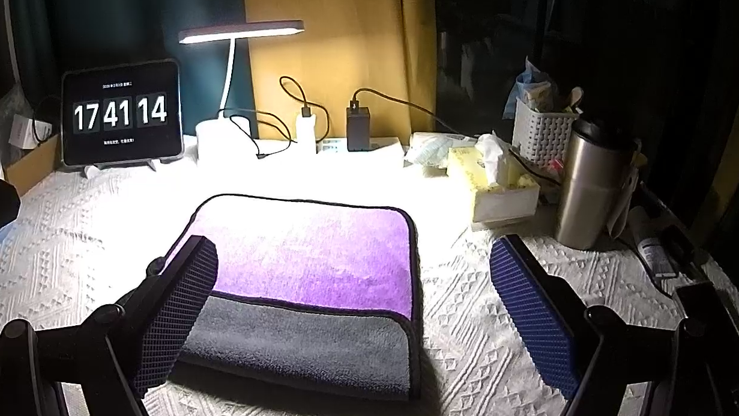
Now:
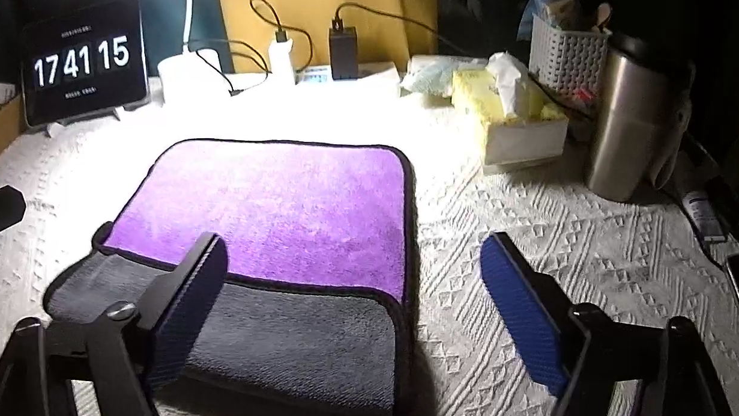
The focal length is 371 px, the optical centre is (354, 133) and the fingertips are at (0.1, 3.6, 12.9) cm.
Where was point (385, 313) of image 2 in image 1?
[399, 328]
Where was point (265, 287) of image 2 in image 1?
[305, 310]
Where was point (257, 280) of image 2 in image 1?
[298, 305]
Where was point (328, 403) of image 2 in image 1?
[362, 388]
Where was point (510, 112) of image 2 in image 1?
[493, 181]
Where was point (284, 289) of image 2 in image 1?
[321, 311]
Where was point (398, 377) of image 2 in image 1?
[411, 370]
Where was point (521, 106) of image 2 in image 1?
[501, 177]
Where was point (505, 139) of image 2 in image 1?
[488, 203]
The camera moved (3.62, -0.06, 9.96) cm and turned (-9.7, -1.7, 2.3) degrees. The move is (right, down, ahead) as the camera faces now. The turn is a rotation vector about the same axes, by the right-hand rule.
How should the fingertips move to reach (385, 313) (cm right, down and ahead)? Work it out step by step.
Match in image 1: (399, 328)
Lens distortion: too large to triangulate
Depth ≈ 23.6 cm
Right of the camera ≈ 2.1 cm
Down from the camera ≈ 12.5 cm
Offset = (right, down, depth) - fingertips = (2.1, 12.5, 23.6) - (0.1, 3.6, 12.9) = (2.0, 8.9, 10.7) cm
If I closed now, would that point be between the fingertips? no
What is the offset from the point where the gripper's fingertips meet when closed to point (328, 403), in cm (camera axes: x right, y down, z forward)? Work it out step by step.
Match in image 1: (362, 388)
Lens distortion: noticeable, but triangulation still works here
With the camera's turn undone = (362, 388) rotated by (9.7, 1.7, -2.3) degrees = (380, 304)
Parallax in y = 304 - 403 = -99 px
Pixels from centre = 304 - 133 = 171 px
Depth = (focal length × move down - pixels from centre × move ahead) / parallax = (371 × (-0.06) - 171 × 9.96) / (-99) = (-22.26 - 1703.16) / (-99) = -1725.42 / (-99) = 17.4 cm
Right of the camera ≈ -1.5 cm
Down from the camera ≈ 15.7 cm
Offset = (right, down, depth) - fingertips = (-1.5, 15.7, 17.4) - (0.1, 3.6, 12.9) = (-1.6, 12.1, 4.5) cm
If I closed now, would that point be between the fingertips? no
